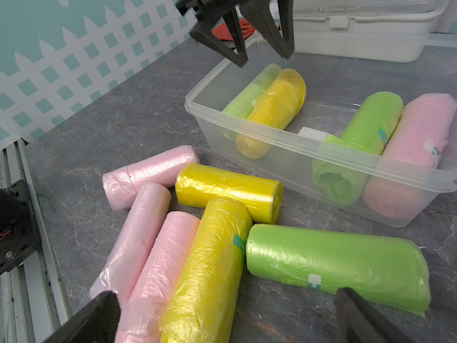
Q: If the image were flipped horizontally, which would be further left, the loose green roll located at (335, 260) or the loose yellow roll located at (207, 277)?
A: the loose green roll
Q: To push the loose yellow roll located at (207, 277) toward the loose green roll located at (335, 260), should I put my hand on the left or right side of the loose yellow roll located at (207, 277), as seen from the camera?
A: left
